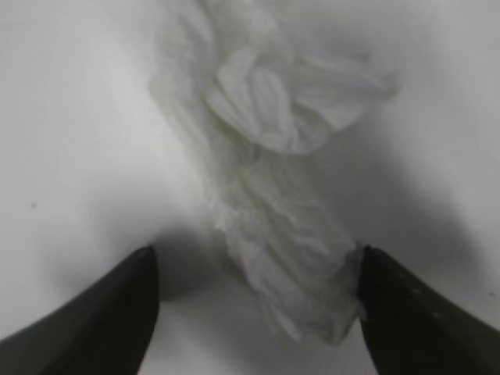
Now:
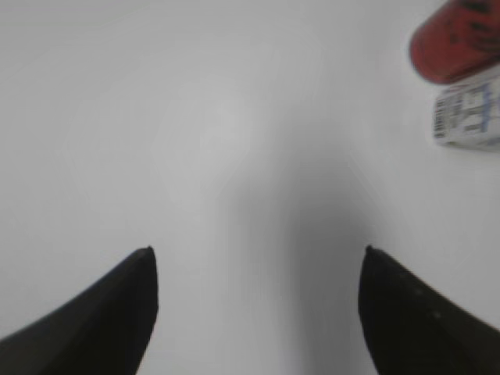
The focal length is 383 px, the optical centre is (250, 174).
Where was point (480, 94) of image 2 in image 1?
out of view
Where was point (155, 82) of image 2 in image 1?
out of view
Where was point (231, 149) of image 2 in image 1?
out of view
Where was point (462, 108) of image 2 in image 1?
out of view
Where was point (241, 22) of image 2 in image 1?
out of view
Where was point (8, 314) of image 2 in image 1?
out of view
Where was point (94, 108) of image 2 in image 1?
out of view
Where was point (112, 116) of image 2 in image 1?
out of view
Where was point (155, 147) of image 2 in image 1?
out of view
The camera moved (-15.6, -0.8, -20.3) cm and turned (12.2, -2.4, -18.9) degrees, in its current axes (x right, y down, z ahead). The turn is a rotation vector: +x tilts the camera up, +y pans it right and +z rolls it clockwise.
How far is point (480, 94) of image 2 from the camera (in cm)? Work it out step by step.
Match in image 1: out of view, so can't triangulate
Depth by eye ≈ 24.9 cm
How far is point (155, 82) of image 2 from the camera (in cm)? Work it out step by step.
Match in image 1: out of view, so can't triangulate
Depth by eye ≈ 32.8 cm
